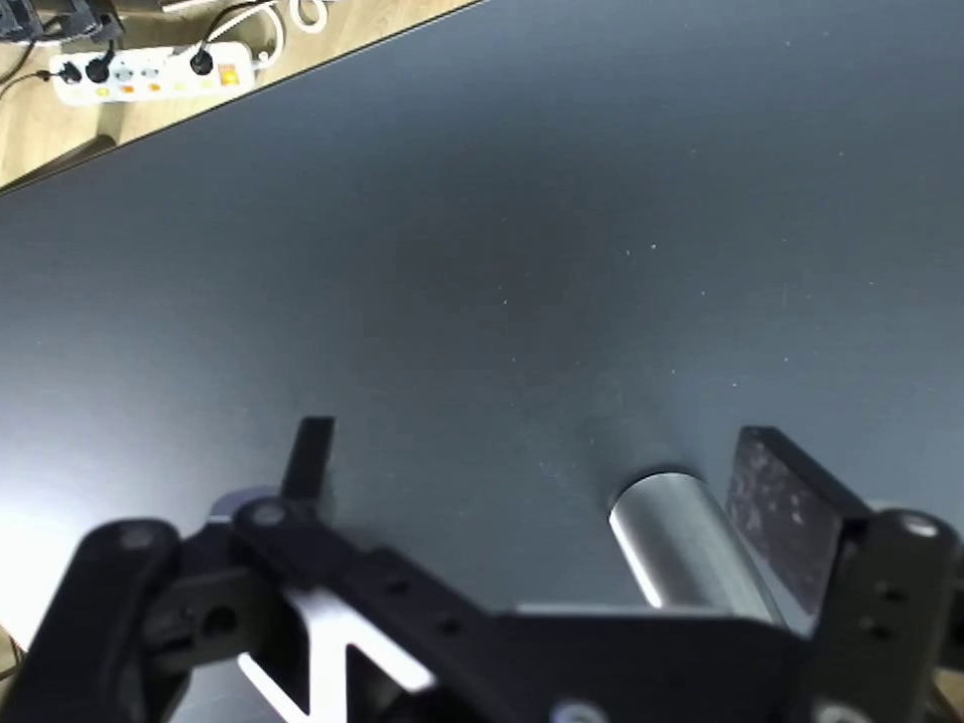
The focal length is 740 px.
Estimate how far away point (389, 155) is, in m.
0.536
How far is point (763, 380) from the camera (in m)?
0.630
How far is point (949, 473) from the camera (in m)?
0.682
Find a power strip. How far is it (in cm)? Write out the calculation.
Location: (152, 76)
Endpoints: (52, 80), (252, 67)
Size in the image = sqrt((252 - 52)^2 + (80 - 67)^2) = 200 px
Real size ≈ 30.7 cm
Distance = focal length * real size / size in the image = 740 * 30.7 / 200 = 113.6 cm
